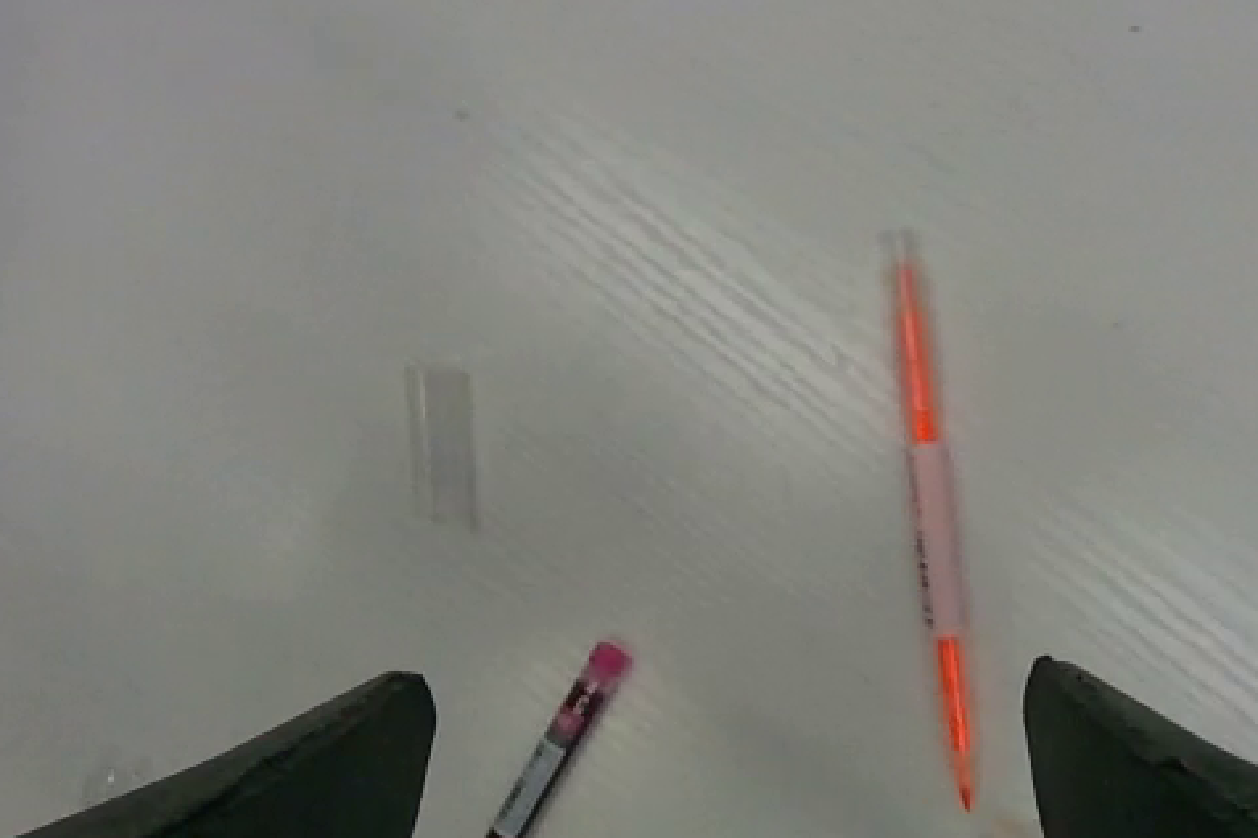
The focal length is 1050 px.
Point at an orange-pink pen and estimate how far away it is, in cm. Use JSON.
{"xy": [931, 463], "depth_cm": 26.0}
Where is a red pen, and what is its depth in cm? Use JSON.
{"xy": [609, 664], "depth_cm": 28.1}
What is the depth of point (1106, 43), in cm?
25.0
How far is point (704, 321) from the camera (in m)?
0.270
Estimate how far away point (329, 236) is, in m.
0.286
